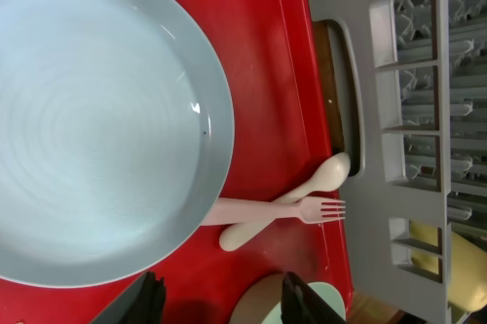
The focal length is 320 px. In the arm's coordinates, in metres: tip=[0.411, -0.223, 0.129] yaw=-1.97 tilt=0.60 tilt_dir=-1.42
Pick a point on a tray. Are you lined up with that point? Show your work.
Tray: at (257, 30)
Going straight down, the gripper lands at: (118, 199)
Offset right in the image ~ 0.110 m
Offset up in the image ~ 0.122 m
Image right, in the arm's axes = (cos(yaw), sin(yaw)) = (cos(-1.97), sin(-1.97)) = (-0.389, -0.921)
Image up, in the arm's axes = (-sin(yaw), cos(yaw)) = (0.921, -0.389)
Move = offset right * image right + offset up * image up = 0.110 * (-0.389, -0.921) + 0.122 * (0.921, -0.389) = (0.070, -0.149) m
Goal = tip + move = (0.411, -0.223) + (0.070, -0.149) = (0.481, -0.372) m
Length of the move = sqrt(0.070**2 + (-0.149)**2) = 0.165 m
Lined up (within 0.02 m)? 0.165 >= 0.02, so no
